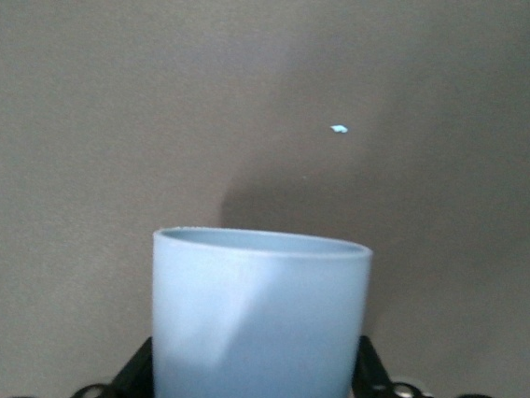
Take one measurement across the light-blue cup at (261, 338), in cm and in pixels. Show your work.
Physical size ≈ 6.7 cm
Opposite edges: (153, 338), (357, 338)
Apparent size = 357 − 153 = 204 px
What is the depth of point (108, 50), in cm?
16.6
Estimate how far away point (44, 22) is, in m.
0.162
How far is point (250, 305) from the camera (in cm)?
9.8
